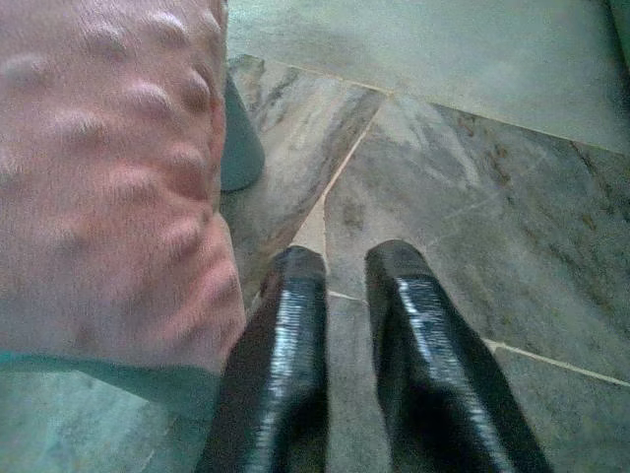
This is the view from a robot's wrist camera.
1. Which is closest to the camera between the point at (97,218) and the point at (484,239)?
point at (97,218)
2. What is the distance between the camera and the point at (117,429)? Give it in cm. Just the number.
41.5
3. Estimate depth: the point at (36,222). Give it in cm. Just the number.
10.7
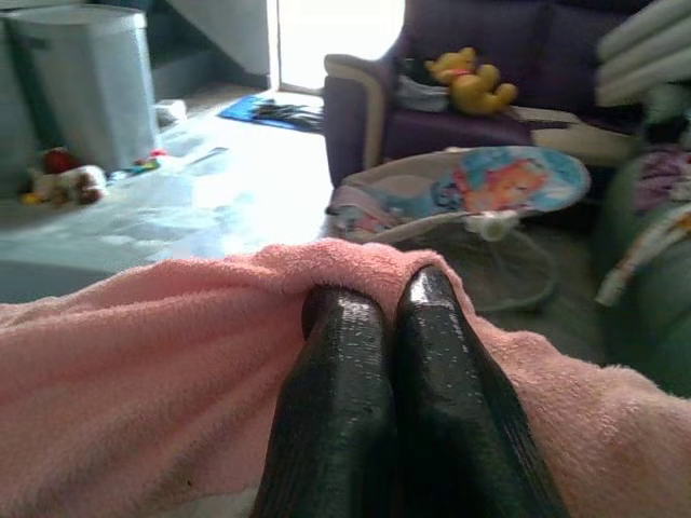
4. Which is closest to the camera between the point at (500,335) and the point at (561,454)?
point at (561,454)
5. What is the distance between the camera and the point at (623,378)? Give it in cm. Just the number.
8.6
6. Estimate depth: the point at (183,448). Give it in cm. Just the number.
9.2
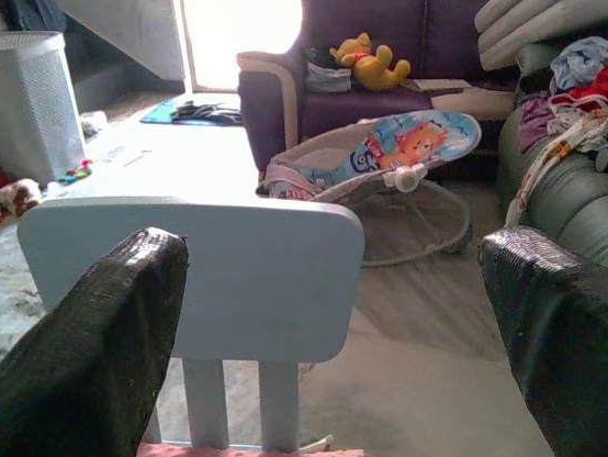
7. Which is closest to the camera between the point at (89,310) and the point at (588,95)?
point at (89,310)
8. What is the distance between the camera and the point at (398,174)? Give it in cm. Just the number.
125.0
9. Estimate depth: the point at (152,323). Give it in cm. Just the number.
8.0
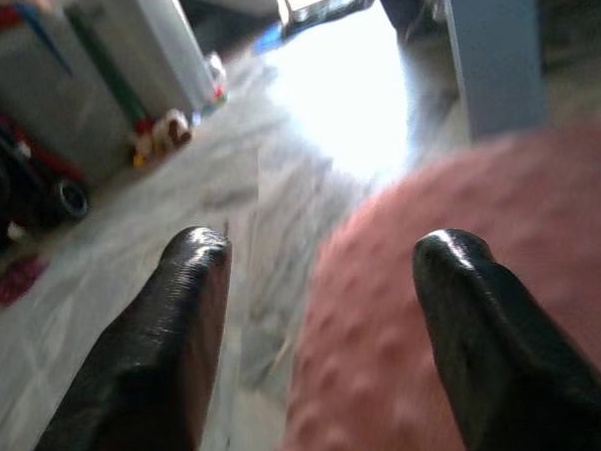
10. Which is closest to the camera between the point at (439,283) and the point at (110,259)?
point at (439,283)
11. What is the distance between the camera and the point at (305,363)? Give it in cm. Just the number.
17.7
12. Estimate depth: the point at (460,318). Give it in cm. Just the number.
7.5
